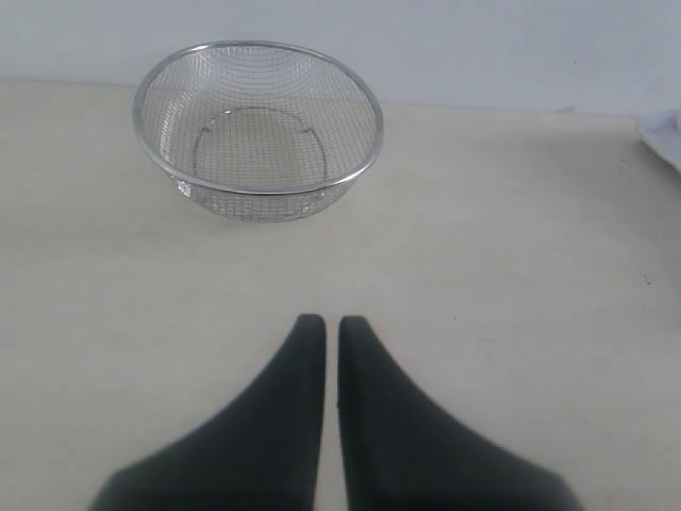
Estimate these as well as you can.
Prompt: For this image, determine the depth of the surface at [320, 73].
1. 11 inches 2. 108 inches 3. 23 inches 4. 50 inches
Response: 3. 23 inches

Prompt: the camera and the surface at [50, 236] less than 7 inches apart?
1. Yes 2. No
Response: 2. No

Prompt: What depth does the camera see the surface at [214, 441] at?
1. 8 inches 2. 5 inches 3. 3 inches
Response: 3. 3 inches

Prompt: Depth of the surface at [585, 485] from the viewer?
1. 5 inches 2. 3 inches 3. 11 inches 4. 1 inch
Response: 3. 11 inches

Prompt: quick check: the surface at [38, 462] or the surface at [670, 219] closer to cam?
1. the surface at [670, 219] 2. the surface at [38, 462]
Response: 2. the surface at [38, 462]

